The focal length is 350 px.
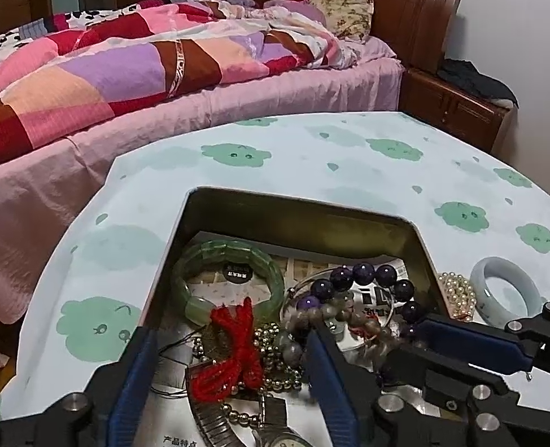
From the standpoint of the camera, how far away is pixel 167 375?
15.2 centimetres

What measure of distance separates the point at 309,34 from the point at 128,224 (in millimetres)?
1295

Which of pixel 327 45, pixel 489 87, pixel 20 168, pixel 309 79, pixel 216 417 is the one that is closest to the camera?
pixel 216 417

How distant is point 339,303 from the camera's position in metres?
0.178

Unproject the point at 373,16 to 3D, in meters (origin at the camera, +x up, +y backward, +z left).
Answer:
(1.086, -1.551, -0.549)

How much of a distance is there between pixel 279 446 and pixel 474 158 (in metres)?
0.428

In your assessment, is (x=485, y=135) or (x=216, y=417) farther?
(x=485, y=135)

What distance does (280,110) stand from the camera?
40.31 inches

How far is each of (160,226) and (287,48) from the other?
1126 millimetres

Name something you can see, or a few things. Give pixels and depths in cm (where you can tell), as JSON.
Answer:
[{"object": "tin box", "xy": [300, 204], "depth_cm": 21.5}, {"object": "red knotted cord", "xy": [247, 355]}, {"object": "green jade bangle", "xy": [227, 277]}]

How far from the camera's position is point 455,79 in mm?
1405

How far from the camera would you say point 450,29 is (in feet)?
4.543

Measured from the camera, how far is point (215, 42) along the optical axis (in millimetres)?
979

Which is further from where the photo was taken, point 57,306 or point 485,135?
point 485,135

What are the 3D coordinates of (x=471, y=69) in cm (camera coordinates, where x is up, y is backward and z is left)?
(81.2, -148.6, -105.4)

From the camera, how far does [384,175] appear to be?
342mm

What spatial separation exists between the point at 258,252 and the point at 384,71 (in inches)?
57.93

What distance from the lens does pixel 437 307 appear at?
0.564 ft
